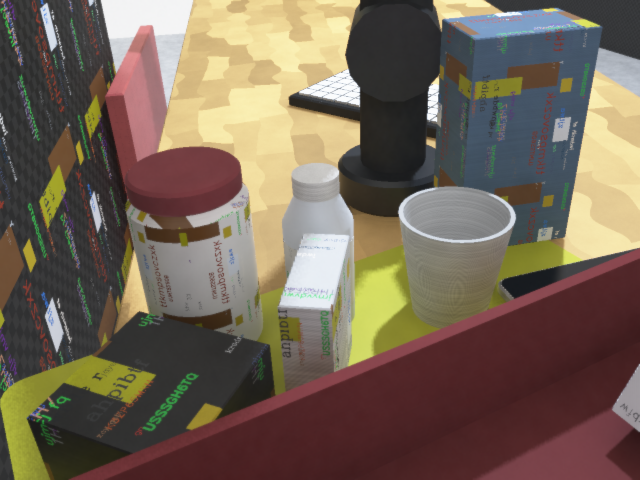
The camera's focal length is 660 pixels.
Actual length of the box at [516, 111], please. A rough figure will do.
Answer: 18 centimetres
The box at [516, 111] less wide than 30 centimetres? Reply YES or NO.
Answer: YES
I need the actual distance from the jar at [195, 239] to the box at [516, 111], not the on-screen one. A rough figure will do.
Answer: 25 centimetres
